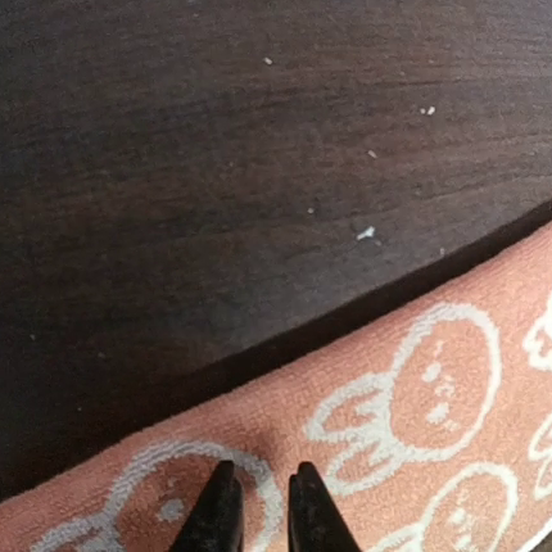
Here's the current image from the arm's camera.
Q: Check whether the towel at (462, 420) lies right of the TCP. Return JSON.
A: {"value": true}
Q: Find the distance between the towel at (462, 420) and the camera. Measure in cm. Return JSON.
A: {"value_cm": 11.7}
